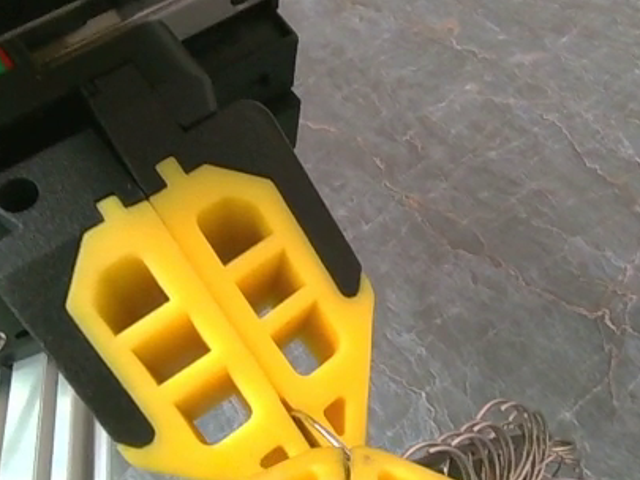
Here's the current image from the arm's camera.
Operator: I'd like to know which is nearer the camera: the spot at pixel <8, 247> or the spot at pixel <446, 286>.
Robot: spot at pixel <8, 247>
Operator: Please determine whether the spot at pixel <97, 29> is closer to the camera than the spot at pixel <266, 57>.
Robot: yep
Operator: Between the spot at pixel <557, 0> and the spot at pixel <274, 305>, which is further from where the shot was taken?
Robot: spot at pixel <557, 0>
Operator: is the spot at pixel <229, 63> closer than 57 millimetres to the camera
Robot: nope
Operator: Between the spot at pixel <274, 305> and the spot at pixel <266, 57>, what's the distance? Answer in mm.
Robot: 58
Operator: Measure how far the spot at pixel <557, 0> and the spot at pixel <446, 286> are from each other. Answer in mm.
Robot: 266
